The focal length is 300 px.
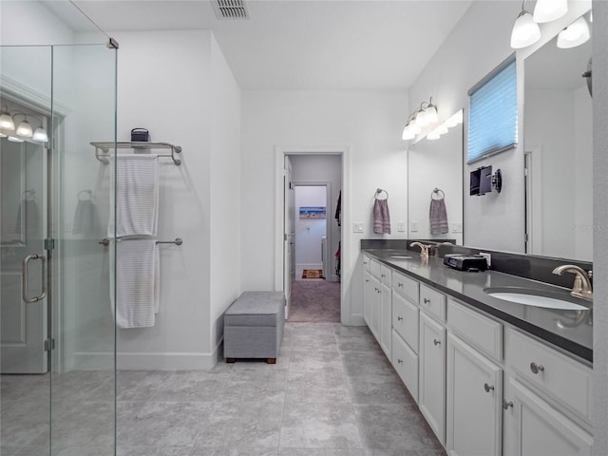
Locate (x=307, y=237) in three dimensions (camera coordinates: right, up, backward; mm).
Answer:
(82, -245, -7293)

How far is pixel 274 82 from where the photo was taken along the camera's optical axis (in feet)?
10.3

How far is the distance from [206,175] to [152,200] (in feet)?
1.41

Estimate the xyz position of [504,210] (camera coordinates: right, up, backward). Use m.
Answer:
(1.19, 0.10, -1.75)

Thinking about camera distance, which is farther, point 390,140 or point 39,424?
point 390,140

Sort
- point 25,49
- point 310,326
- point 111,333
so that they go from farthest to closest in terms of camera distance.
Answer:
1. point 310,326
2. point 111,333
3. point 25,49

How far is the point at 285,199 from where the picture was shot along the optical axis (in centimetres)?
342

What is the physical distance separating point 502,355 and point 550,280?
0.70 metres

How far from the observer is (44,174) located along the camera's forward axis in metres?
1.27

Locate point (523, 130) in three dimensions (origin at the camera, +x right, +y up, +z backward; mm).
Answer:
(1169, 518, -1580)

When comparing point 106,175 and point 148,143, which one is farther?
point 148,143

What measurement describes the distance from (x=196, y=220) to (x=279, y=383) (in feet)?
4.40

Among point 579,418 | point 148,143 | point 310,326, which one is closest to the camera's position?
point 579,418

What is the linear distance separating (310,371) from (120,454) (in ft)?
4.04

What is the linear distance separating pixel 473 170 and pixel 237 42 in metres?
2.12

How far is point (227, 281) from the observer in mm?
2773

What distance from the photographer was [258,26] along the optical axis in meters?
2.26

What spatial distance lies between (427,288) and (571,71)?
1135 millimetres

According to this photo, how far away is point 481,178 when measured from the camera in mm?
1953

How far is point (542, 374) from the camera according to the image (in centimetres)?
77

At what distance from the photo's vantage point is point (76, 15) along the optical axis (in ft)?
4.85

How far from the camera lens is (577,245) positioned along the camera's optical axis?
1265 mm

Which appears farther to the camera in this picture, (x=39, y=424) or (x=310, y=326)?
(x=310, y=326)
